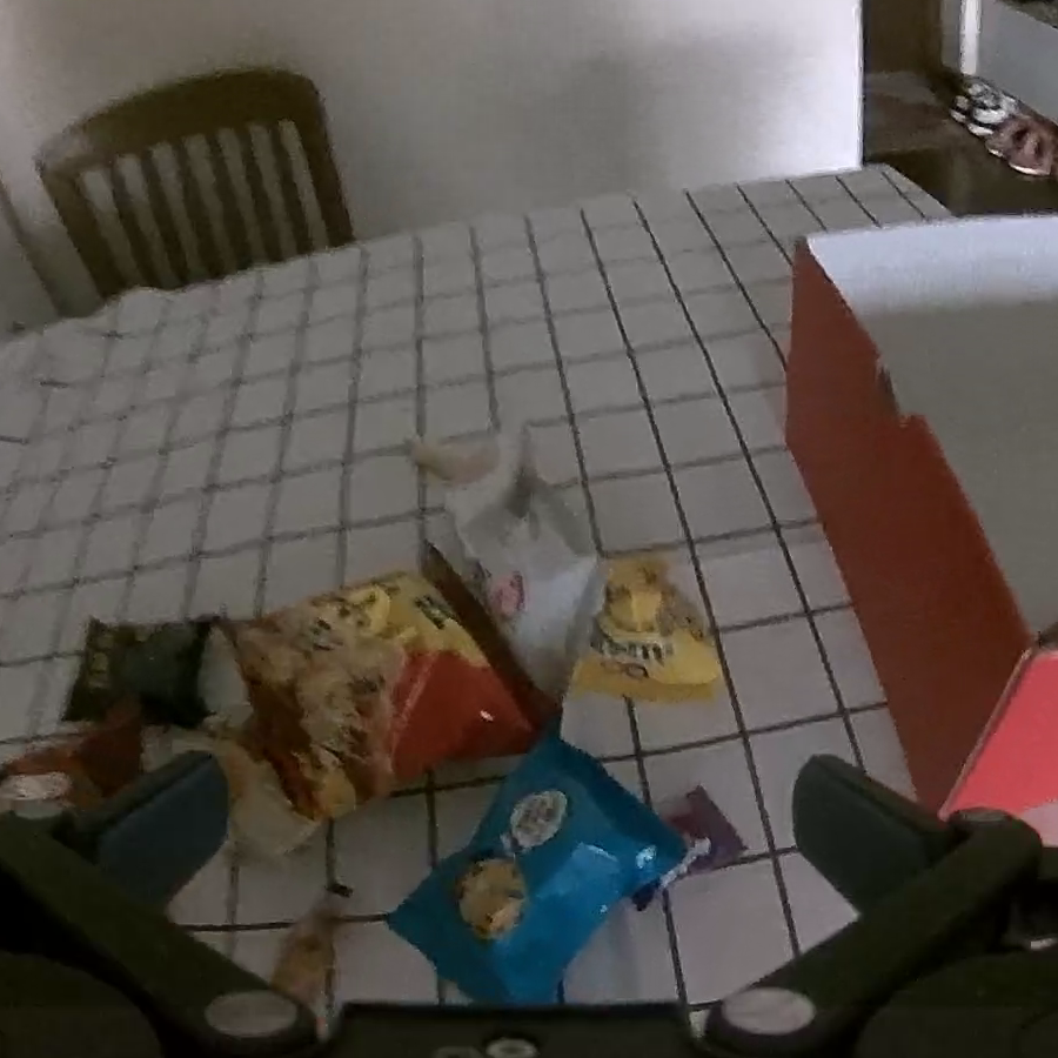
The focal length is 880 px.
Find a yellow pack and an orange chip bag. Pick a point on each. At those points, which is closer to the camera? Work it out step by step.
Yellow pack: pixel (645, 640), depth ≈ 30.2 cm
Orange chip bag: pixel (369, 687), depth ≈ 27.1 cm
Comparison: 27.1 < 30.2
Answer: orange chip bag
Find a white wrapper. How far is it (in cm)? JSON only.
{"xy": [534, 546], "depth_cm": 32.1}
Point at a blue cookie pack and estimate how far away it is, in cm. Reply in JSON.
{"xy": [546, 875], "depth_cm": 24.1}
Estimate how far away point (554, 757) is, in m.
0.27
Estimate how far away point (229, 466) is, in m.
0.45
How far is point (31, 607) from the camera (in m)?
0.41
